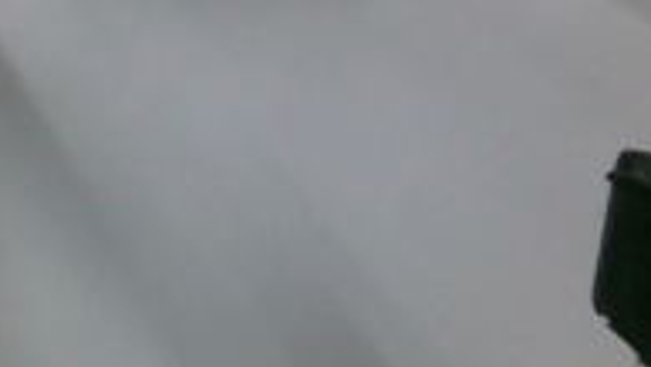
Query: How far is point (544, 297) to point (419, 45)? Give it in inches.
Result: 3 in or so.
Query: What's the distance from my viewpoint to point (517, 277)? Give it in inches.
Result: About 7 in.
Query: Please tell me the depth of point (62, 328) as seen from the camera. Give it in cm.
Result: 17 cm from the camera.
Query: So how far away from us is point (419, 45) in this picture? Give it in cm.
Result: About 22 cm.
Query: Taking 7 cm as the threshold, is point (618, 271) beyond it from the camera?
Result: Yep
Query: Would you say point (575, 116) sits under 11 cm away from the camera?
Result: Nope
